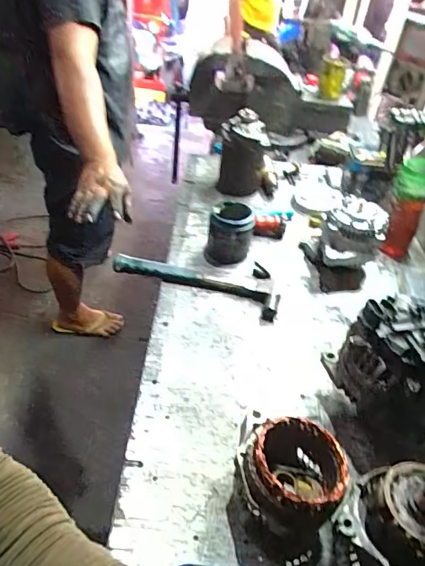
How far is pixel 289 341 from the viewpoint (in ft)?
2.627

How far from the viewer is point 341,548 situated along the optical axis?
1.771 ft

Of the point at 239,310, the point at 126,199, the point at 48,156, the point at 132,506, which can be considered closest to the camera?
the point at 132,506

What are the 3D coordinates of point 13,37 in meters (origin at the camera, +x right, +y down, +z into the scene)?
(-0.478, -0.587, 1.081)

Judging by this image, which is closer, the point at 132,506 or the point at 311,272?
the point at 132,506

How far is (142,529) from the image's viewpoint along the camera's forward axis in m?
0.550

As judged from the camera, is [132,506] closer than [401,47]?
Yes

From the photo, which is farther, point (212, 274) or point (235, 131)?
point (235, 131)

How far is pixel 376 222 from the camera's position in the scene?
2.809ft

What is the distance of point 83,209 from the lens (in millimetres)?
854

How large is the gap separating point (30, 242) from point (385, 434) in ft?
6.903

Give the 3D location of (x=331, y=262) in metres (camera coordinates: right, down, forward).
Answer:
(0.237, -0.041, 0.902)

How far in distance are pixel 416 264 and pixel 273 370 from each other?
1.511 ft

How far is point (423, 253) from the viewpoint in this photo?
1.007 m

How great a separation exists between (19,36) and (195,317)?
80.0cm

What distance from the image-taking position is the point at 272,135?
1413 millimetres

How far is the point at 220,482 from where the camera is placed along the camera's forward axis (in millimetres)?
594

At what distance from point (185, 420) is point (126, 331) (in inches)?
53.77

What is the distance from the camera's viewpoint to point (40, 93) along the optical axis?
1.176 m

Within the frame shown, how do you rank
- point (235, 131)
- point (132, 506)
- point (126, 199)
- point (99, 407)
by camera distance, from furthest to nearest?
point (99, 407)
point (235, 131)
point (126, 199)
point (132, 506)

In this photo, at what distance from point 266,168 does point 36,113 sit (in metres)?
0.668

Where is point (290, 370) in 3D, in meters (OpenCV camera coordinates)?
(0.131, 0.146, 0.754)

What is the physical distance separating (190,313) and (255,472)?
1.260 ft
